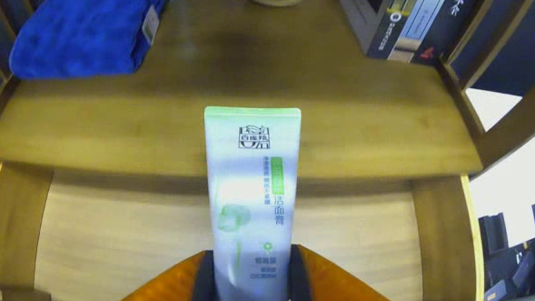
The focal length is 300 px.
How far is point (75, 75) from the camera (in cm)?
30.3
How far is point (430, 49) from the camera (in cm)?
34.0
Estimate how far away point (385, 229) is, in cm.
35.9
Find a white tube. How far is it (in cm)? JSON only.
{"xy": [253, 135], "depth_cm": 12.9}
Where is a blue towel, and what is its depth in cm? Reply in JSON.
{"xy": [80, 37], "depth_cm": 28.9}
